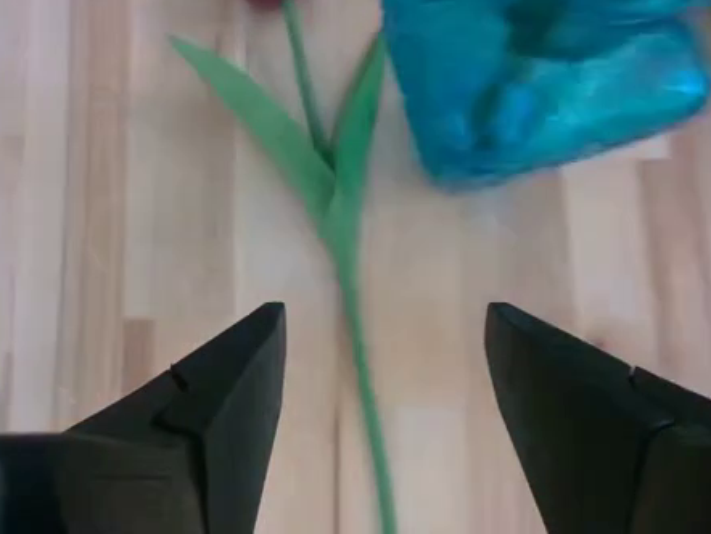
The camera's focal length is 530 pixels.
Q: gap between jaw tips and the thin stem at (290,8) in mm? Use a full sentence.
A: Distance from the claw tips to the thin stem at (290,8) is estimated at 159 mm.
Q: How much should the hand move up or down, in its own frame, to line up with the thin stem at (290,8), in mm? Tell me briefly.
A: You'd move 69 mm up.
